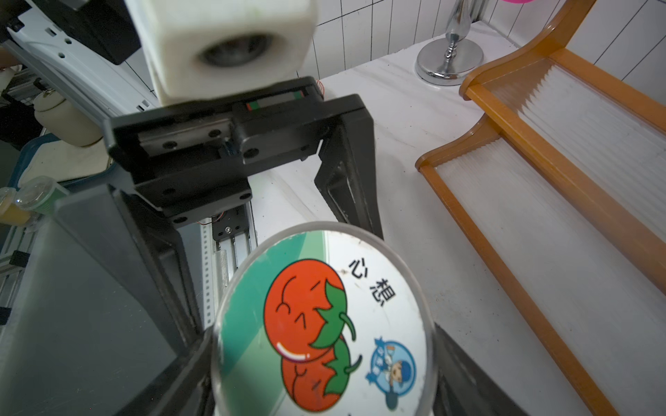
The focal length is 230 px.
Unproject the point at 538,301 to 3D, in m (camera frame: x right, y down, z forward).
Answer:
(0.300, 0.121, 0.324)

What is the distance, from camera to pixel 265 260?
0.279 ft

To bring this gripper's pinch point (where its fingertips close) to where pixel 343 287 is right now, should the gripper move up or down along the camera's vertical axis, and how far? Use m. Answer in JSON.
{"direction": "up", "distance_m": 0.025}

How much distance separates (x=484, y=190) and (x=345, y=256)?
1.403 ft

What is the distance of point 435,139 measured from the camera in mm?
480

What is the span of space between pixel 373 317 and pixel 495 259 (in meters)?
0.358

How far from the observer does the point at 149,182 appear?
0.099m

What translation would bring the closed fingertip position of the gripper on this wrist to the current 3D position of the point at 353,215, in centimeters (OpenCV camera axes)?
(1.7, -4.7, 4.3)

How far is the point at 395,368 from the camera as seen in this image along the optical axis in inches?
2.92

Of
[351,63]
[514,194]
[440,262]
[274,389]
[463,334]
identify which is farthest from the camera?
[351,63]

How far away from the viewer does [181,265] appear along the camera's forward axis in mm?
117

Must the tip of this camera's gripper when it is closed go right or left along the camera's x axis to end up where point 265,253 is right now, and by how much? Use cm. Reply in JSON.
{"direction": "left", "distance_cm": 2.2}

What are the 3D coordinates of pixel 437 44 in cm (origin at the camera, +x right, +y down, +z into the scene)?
(29.0, -38.5, 58.7)

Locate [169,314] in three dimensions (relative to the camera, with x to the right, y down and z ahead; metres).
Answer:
(-0.060, 0.038, 0.090)

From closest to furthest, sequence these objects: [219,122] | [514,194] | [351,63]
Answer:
1. [219,122]
2. [514,194]
3. [351,63]

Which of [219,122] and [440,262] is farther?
[440,262]

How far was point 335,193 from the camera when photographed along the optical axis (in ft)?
0.487

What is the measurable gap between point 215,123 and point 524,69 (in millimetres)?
411

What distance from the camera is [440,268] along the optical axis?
1.201ft

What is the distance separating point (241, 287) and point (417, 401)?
0.215 feet

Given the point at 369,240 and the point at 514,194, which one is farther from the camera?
the point at 514,194

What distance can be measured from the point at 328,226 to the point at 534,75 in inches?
15.99

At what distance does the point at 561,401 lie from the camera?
0.276 meters

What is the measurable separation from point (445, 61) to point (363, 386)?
67.0 cm

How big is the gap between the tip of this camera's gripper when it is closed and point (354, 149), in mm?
80

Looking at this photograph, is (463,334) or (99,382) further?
(99,382)

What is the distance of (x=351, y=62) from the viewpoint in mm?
689
